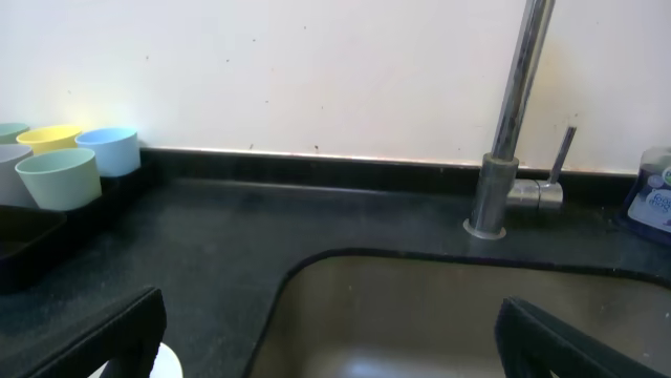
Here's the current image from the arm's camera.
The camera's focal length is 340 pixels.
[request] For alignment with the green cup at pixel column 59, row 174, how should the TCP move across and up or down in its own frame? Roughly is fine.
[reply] 30 cm left and 8 cm down
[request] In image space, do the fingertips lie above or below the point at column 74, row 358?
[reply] above
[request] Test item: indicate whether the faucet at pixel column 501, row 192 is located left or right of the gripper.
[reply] right
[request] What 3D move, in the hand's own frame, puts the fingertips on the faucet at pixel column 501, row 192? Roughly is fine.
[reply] 18 cm right, 10 cm down and 26 cm forward
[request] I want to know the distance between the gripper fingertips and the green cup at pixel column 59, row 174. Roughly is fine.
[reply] roughly 40 cm
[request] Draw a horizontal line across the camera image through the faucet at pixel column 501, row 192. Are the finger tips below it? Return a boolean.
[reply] true
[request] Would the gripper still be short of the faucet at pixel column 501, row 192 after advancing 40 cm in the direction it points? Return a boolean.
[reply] false
